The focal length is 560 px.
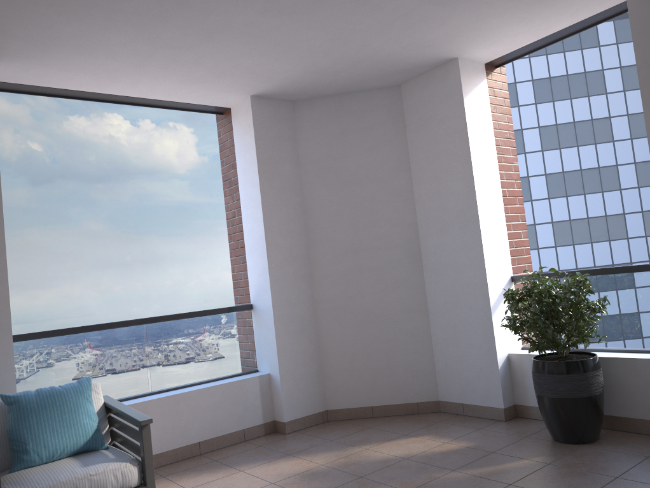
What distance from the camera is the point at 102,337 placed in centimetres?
424

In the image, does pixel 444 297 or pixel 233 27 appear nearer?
pixel 233 27

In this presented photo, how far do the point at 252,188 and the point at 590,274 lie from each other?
2.79 metres

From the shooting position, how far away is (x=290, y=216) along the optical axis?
5005 millimetres

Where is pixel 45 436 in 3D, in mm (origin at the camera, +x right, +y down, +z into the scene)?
(-1529, 1049, 3086)

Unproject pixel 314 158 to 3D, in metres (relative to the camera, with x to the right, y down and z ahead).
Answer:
(-0.10, -0.77, 5.13)

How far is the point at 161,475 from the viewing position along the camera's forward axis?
3.99 metres

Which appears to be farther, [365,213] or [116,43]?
[365,213]

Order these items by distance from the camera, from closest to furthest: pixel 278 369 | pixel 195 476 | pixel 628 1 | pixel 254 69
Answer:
1. pixel 628 1
2. pixel 195 476
3. pixel 254 69
4. pixel 278 369

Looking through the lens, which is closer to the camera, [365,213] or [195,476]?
[195,476]

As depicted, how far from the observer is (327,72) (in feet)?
14.9

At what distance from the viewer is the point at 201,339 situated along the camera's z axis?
4.73 m

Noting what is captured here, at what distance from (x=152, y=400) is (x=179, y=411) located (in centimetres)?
24

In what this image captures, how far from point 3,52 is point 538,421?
14.8ft

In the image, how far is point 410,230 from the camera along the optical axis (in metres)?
4.98

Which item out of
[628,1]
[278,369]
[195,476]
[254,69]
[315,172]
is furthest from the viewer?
[315,172]

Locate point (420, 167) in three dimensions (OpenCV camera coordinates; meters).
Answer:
(0.83, -0.66, 4.93)

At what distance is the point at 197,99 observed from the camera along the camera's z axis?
15.9 feet

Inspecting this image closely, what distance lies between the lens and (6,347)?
11.6ft

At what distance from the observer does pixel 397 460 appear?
12.3ft

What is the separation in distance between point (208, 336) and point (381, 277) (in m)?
1.58

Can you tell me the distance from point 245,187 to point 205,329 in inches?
50.6

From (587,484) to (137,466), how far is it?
7.94 feet
